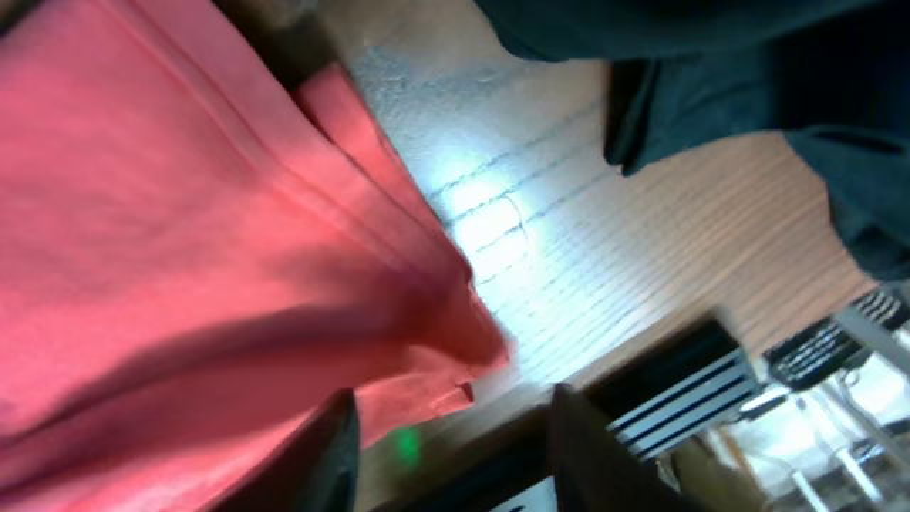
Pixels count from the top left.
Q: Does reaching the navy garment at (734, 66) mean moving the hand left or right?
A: right
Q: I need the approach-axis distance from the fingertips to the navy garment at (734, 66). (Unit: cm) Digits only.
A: 8.8
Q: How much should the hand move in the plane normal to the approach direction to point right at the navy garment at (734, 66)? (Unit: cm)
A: 9.1 right / 6.5 up
